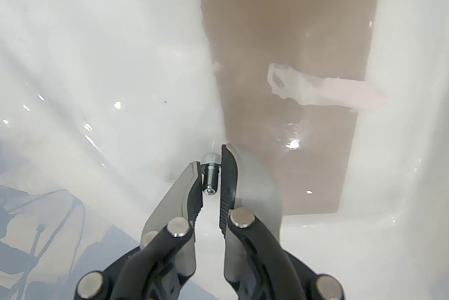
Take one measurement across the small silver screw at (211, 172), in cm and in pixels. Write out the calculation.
Physical span ≈ 2.3 cm
Edges: (211, 153), (211, 195)
Span in pixels = 195 − 153 = 42 px
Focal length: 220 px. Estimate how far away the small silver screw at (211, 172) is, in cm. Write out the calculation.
Depth = focal length × physical span ÷ span in pixels = 220 × 2.3 ÷ 42 = 12.0 cm
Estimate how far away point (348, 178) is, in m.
0.138
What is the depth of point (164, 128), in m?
0.115
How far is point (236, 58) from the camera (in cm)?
8.9
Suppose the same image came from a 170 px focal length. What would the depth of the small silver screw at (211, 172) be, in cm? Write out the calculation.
Depth = focal length × physical span ÷ span in pixels = 170 × 2.3 ÷ 42 = 9.3 cm
